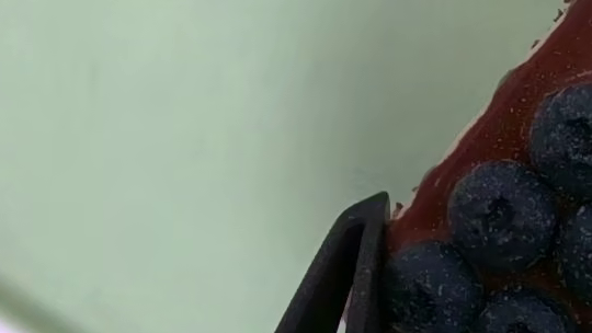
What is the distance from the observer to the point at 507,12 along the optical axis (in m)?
0.23

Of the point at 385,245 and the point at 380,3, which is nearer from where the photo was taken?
the point at 385,245

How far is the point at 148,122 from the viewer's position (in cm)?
26.5

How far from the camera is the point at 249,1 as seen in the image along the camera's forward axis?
25.8 centimetres

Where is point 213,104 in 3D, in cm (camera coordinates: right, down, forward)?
(-2.6, -2.0, 25.8)

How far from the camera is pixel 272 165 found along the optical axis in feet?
0.81

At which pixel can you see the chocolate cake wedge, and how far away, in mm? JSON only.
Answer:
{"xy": [585, 236], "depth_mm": 102}

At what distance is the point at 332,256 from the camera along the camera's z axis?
119 millimetres

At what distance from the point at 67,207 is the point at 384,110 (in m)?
0.12

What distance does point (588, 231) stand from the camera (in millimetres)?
102

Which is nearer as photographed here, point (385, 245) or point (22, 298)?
point (385, 245)

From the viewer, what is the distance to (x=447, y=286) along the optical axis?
0.369 feet

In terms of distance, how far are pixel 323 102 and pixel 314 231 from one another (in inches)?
1.70

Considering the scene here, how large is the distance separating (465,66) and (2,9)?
0.550 feet

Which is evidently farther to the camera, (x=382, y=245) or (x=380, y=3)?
(x=380, y=3)

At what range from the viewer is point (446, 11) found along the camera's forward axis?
23.4 centimetres

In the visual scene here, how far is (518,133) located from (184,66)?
16.7 centimetres

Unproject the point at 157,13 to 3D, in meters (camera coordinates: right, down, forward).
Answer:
(-0.045, -0.052, 0.269)
